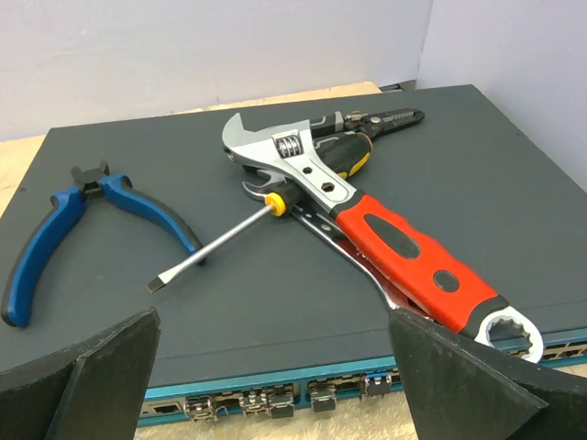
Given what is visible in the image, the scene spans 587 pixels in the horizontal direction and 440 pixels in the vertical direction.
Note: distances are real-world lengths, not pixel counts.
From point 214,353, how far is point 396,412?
109 mm

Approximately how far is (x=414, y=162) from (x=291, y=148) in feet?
0.352

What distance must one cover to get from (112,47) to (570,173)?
1.538ft

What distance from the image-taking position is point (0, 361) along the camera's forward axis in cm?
21.0

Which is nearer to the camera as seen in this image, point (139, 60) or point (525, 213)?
point (525, 213)

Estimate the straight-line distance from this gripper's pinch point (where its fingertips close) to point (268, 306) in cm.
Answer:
8.8

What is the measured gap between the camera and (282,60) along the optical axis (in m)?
0.493

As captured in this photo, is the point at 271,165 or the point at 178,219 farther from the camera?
the point at 271,165

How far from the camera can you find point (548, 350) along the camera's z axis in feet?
0.746

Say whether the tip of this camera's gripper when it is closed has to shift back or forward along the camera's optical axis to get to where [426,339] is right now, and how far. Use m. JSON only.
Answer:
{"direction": "back", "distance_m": 0.034}

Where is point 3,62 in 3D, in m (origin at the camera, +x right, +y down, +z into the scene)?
(-0.313, -0.170, 0.415)

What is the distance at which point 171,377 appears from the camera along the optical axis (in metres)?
0.203

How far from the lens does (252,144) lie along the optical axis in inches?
11.62

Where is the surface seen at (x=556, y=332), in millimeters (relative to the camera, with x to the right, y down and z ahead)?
(142, 61, 217)

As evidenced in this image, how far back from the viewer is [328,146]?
0.307 m

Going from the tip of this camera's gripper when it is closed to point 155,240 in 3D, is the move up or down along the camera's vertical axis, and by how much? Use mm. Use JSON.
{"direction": "up", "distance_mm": 23}

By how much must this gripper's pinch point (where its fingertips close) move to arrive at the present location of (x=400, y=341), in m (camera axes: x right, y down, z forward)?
(0.044, 0.003, -0.010)

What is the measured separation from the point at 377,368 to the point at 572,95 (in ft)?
0.923

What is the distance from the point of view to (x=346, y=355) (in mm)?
210

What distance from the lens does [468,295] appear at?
0.698 ft

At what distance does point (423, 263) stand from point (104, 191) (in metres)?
0.233

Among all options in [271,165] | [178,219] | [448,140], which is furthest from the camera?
[448,140]

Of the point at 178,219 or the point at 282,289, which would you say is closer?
the point at 282,289

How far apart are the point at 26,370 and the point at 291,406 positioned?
157 millimetres

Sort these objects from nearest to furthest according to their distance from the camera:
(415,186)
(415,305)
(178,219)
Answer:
(415,305) → (178,219) → (415,186)

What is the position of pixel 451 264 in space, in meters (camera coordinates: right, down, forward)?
(0.088, 0.025, 0.224)

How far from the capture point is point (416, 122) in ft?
1.216
